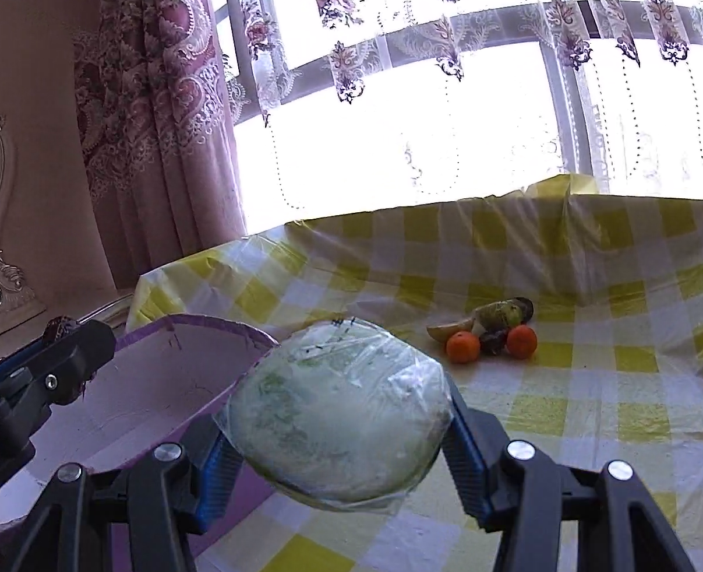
(1) camera to point (505, 99) longer than camera to the green fruit at (502, 313)? True or false?
Solution: True.
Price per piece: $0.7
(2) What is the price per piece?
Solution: $0.7 per piece
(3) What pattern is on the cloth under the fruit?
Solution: It has a yellow and white checked pattern.
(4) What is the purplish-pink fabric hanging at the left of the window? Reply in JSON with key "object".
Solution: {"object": "curtain"}
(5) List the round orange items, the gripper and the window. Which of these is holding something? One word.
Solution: Gripper
